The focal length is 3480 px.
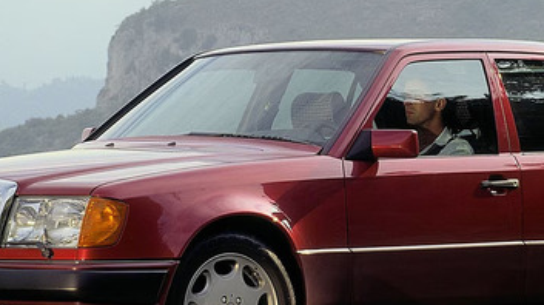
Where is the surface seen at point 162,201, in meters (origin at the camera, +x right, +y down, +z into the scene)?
(-0.46, 0.21, 14.76)

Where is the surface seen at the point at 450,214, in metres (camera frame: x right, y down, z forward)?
(0.87, 0.30, 16.92)

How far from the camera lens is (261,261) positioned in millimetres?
15249

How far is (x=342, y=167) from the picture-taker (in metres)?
16.1

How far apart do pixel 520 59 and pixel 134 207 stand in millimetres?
4305

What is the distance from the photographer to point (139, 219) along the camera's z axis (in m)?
14.6

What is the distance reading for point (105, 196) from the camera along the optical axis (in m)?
14.6

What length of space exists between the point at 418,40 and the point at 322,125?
53.2 inches

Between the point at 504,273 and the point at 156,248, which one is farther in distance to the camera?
the point at 504,273

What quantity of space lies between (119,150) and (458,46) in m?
2.01

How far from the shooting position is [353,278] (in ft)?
52.9

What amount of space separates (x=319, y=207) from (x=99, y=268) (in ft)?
5.50

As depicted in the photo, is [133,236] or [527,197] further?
[527,197]

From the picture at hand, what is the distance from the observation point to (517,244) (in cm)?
1746

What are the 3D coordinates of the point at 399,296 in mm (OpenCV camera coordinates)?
(607, 683, 16517)

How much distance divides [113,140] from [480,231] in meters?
2.07

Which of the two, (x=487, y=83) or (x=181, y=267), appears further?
(x=487, y=83)

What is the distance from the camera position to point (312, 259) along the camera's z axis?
51.7 feet

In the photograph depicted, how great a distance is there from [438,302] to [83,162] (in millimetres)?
2051

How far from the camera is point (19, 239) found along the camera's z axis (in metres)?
14.8

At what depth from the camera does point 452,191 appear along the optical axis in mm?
16948
